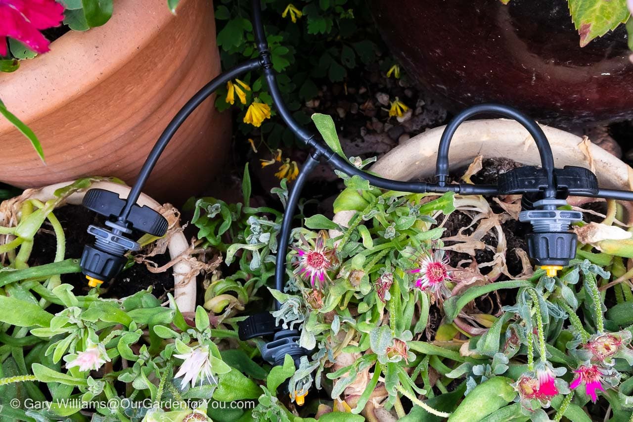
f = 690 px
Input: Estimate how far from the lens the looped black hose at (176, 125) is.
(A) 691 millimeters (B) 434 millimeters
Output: (B)
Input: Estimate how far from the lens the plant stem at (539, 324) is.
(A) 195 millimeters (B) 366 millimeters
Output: (B)
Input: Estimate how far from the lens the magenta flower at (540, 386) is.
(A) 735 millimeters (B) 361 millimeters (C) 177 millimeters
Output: (B)
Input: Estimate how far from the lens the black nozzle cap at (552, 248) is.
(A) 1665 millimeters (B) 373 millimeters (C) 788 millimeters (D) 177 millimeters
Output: (B)
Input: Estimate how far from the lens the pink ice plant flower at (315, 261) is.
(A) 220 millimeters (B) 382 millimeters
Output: (B)
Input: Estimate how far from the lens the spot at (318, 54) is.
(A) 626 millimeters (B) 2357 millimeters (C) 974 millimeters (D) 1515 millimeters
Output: (A)
